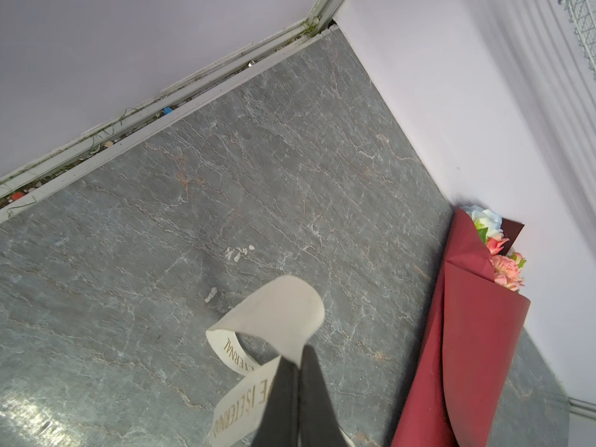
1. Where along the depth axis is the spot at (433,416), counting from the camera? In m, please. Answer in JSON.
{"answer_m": 0.367}
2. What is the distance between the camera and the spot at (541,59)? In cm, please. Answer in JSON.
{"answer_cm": 37.7}
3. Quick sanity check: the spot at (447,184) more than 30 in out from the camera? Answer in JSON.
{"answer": false}
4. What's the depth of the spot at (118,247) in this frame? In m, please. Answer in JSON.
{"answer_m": 0.243}
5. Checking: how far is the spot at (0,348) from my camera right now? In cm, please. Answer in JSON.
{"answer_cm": 19.3}
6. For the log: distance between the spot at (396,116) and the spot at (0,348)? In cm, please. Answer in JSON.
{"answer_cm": 62.4}
